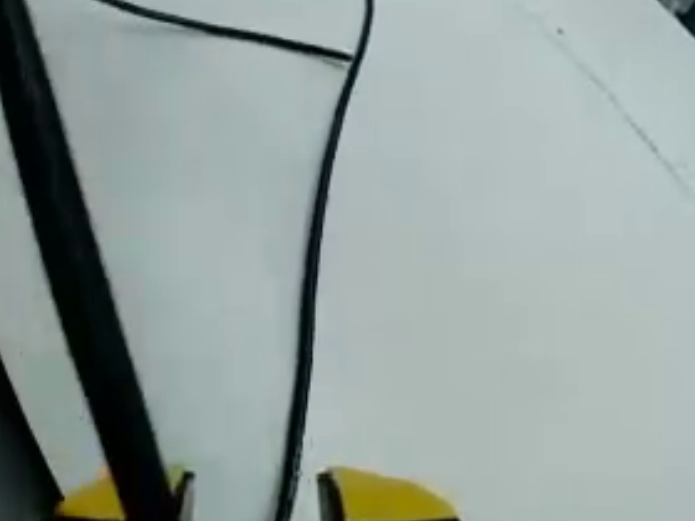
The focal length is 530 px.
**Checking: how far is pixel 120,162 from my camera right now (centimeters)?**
25.6 centimeters

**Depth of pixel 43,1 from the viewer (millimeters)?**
298 millimeters

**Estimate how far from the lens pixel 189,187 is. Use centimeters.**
26.4 centimeters

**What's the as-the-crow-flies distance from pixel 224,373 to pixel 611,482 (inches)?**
9.2 inches

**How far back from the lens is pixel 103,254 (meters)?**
0.230 meters

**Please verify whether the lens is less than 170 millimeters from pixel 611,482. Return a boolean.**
False

